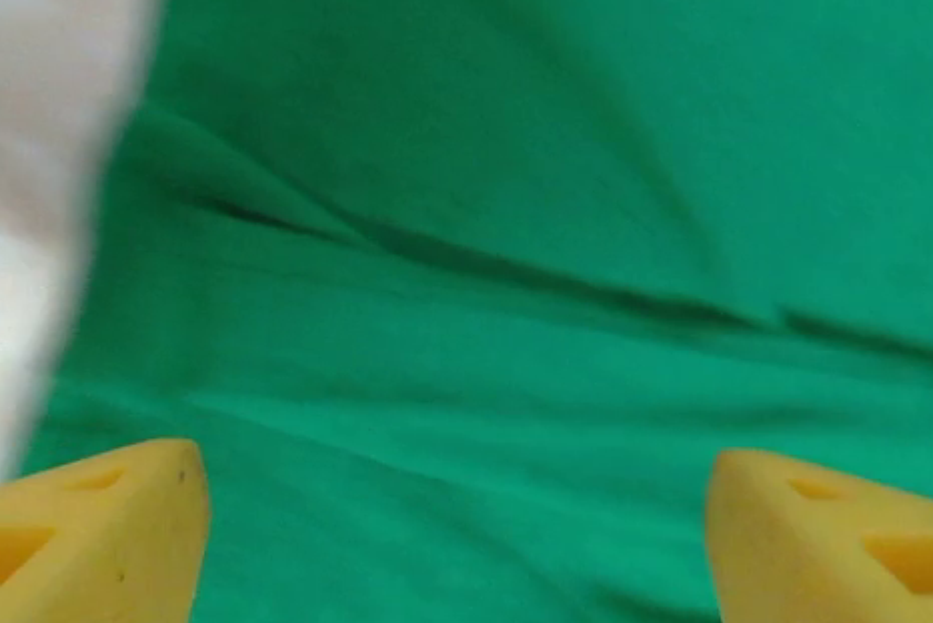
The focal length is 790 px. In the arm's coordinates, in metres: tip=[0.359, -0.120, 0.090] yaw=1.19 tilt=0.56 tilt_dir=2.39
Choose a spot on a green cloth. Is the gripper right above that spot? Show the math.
Green cloth: pixel (621, 111)
Where the gripper would land: (378, 383)
Offset right in the picture ≈ 0.055 m
Offset up in the picture ≈ 0.060 m
Picture right, in the arm's axes = (cos(yaw), sin(yaw)) = (cos(1.19), sin(1.19)) = (0.372, 0.928)
Picture up, in the arm's axes = (-sin(yaw), cos(yaw)) = (-0.928, 0.372)
Move = offset right × picture right + offset up × picture up = 0.055 × (0.372, 0.928) + 0.060 × (-0.928, 0.372) = (-0.035, 0.073) m
New position = tip + move = (0.359, -0.120) + (-0.035, 0.073) = (0.324, -0.047) m
Length of the move = √((-0.035)² + 0.073²) = 0.081 m
Lined up (within 0.02 m)? 0.081 ≥ 0.02, so no
